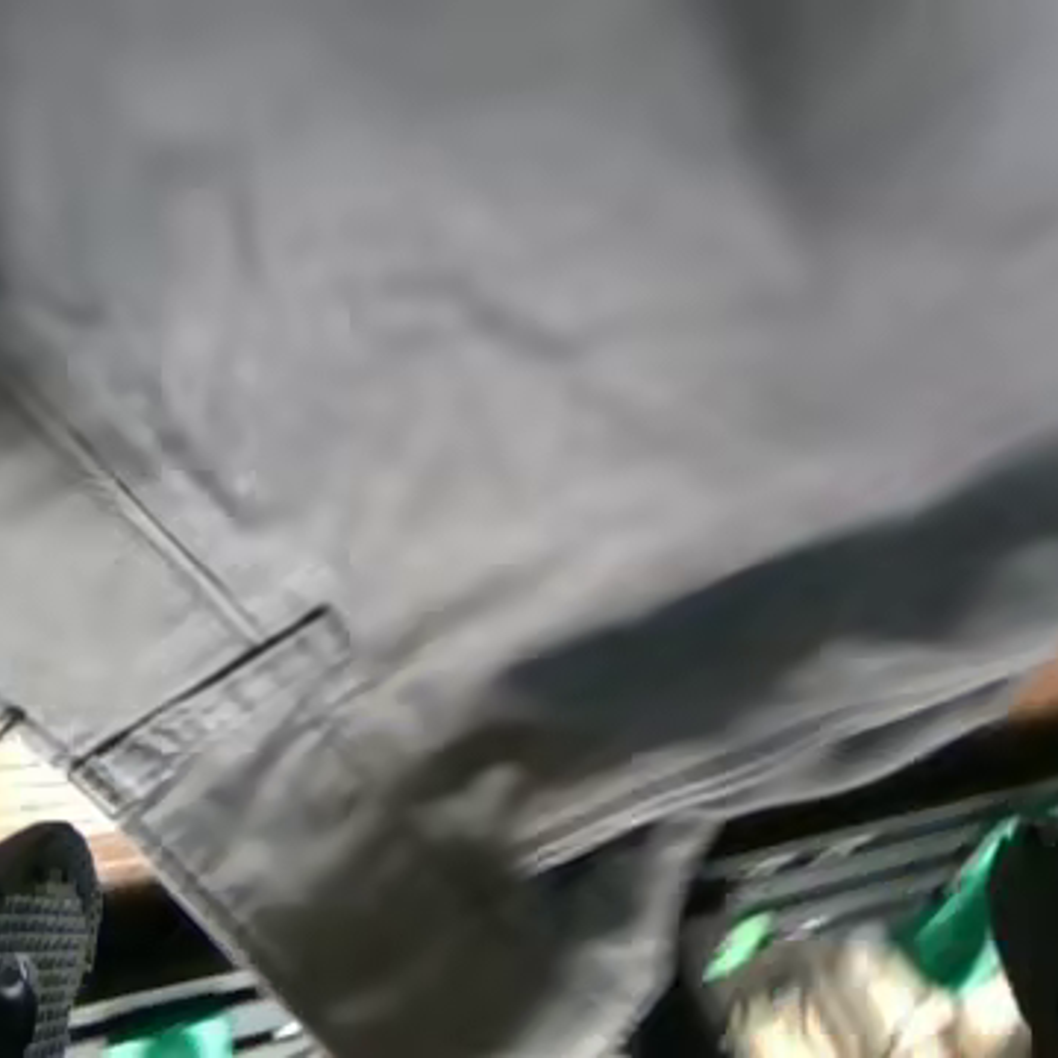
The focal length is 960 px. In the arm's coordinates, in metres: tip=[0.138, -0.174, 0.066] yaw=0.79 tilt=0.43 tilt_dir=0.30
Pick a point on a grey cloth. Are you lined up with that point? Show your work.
Grey cloth: pixel (480, 383)
Where the gripper would land: (354, 456)
Gap right in the image ≈ 0.022 m
Gap up in the image ≈ 0.009 m
Image right, in the arm's axes = (cos(yaw), sin(yaw)) = (cos(0.79), sin(0.79)) = (0.704, 0.710)
Image up, in the arm's axes = (-sin(yaw), cos(yaw)) = (-0.710, 0.704)
Move = gap right * image right + gap up * image up = 0.022 * (0.704, 0.710) + 0.009 * (-0.710, 0.704) = (0.009, 0.022) m
Target = tip + move = (0.138, -0.174) + (0.009, 0.022) = (0.147, -0.152) m
Distance to move = sqrt(0.009^2 + 0.022^2) = 0.024 m
Lined up (within 0.02 m)? 0.024 >= 0.02, so no
